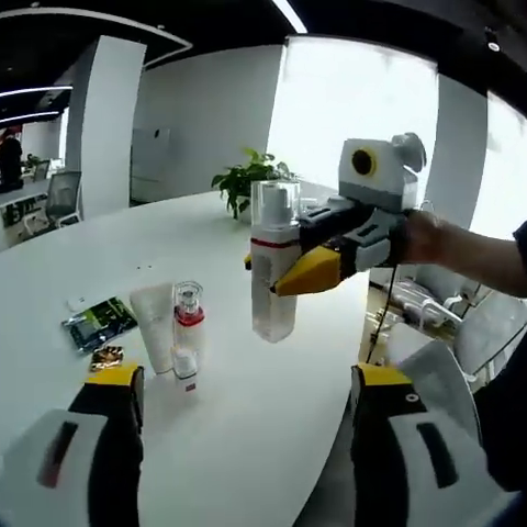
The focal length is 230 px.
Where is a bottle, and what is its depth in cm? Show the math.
Position in the image: (276, 249)
Endpoints: (251, 261), (294, 261)
Size in pixels = 294 - 251 = 43 px
Real size ≈ 2.9 cm
Depth = focal length · real size / size in pixels = 230 · 2.9 / 43 = 15.5 cm
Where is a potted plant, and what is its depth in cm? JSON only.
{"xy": [236, 181], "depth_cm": 101.5}
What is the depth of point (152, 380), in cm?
32.7
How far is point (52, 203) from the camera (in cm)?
150.2
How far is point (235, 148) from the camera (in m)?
2.521
